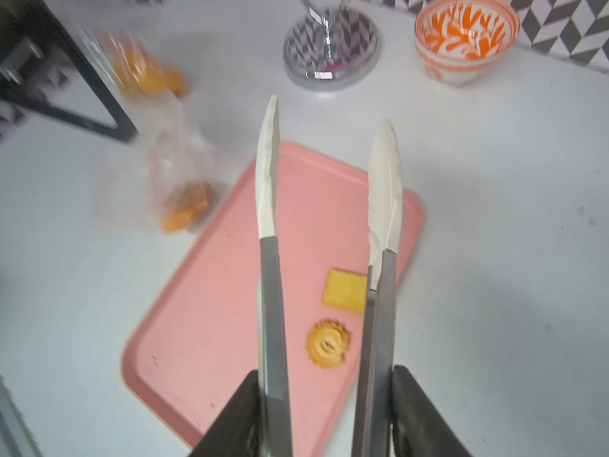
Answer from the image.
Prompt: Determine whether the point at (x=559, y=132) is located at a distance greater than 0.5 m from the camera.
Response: Nope.

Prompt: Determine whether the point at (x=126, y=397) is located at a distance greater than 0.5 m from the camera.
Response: Nope.

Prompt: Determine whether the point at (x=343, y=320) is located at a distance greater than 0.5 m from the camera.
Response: Nope.

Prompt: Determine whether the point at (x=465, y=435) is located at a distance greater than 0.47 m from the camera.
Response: Nope.

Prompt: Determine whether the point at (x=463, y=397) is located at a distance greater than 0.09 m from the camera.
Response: Yep.

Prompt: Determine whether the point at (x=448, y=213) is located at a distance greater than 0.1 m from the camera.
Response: Yep.

